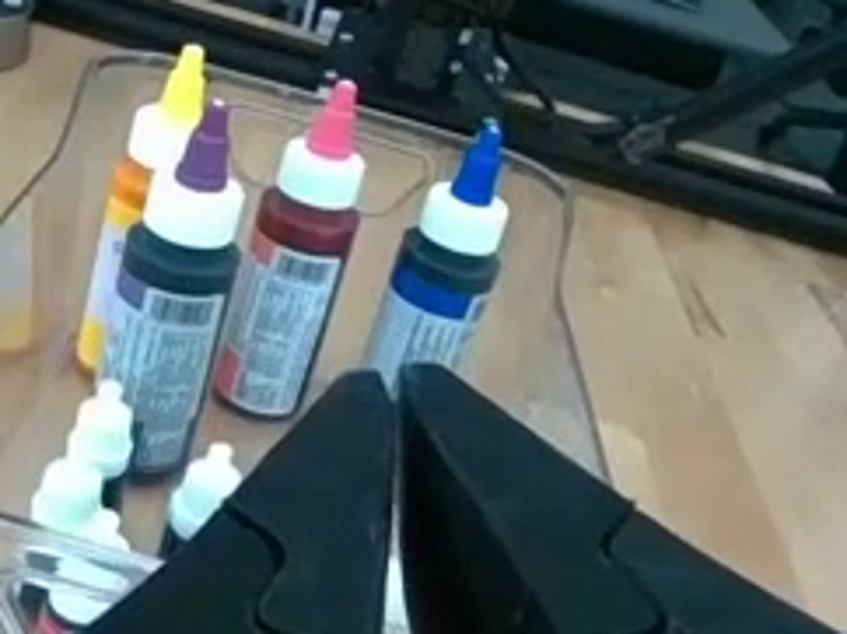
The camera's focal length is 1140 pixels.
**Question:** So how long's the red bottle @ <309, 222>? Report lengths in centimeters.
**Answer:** approximately 12.2 centimeters

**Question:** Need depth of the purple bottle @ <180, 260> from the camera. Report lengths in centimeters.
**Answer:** approximately 33.3 centimeters

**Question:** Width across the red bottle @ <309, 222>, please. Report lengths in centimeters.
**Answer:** approximately 3.3 centimeters

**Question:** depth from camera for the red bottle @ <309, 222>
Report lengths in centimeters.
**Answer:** approximately 37.6 centimeters

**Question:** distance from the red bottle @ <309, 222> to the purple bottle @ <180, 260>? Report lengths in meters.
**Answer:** approximately 0.059 meters

